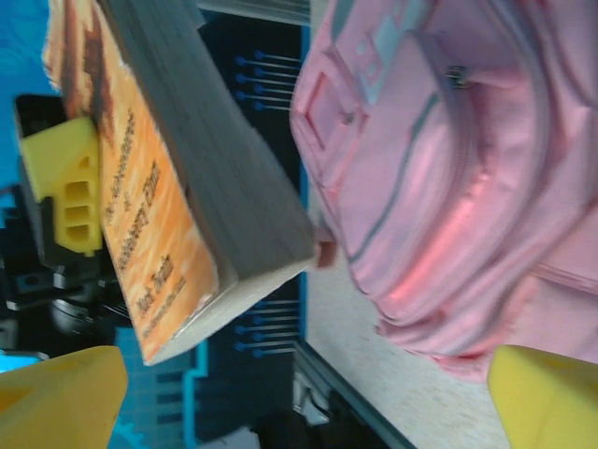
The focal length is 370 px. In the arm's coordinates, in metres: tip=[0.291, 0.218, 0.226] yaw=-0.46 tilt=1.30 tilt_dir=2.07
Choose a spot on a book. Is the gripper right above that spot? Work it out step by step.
Book: pixel (177, 168)
Where the gripper would land: right of the picture
Error right in the picture ≈ -0.006 m
Error up in the picture ≈ 0.051 m
Picture right, in the arm's axes = (cos(yaw), sin(yaw)) = (cos(-0.46), sin(-0.46)) = (0.896, -0.444)
Picture up, in the arm's axes = (-sin(yaw), cos(yaw)) = (0.444, 0.896)
Move = error right · picture right + error up · picture up = -0.006 · (0.896, -0.444) + 0.051 · (0.444, 0.896) = (0.017, 0.048) m
New position = tip + move = (0.291, 0.218) + (0.017, 0.048) = (0.308, 0.266) m
Length of the move = √(0.017² + 0.048²) = 0.051 m
Lined up (within 0.02 m)? 0.051 ≥ 0.02, so no
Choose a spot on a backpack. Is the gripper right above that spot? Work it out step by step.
Backpack: pixel (448, 159)
Where the gripper would land: right of the picture
Error right in the picture ≈ -0.082 m
Error up in the picture ≈ 0.090 m
Picture right, in the arm's axes = (cos(yaw), sin(yaw)) = (cos(-0.46), sin(-0.46)) = (0.896, -0.444)
Picture up, in the arm's axes = (-sin(yaw), cos(yaw)) = (0.444, 0.896)
Move = error right · picture right + error up · picture up = -0.082 · (0.896, -0.444) + 0.090 · (0.444, 0.896) = (-0.034, 0.117) m
New position = tip + move = (0.291, 0.218) + (-0.034, 0.117) = (0.257, 0.335) m
Length of the move = √((-0.034)² + 0.117²) = 0.122 m
Lined up (within 0.02 m)? 0.122 ≥ 0.02, so no
